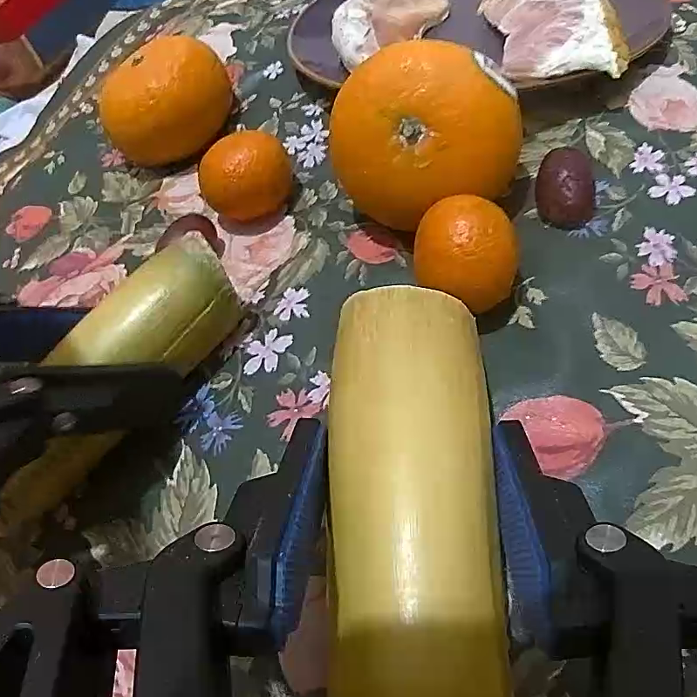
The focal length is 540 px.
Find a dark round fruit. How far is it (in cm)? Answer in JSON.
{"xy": [567, 174], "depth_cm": 16.0}
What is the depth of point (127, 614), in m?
0.062
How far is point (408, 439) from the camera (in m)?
0.101
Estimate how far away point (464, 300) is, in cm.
14.2
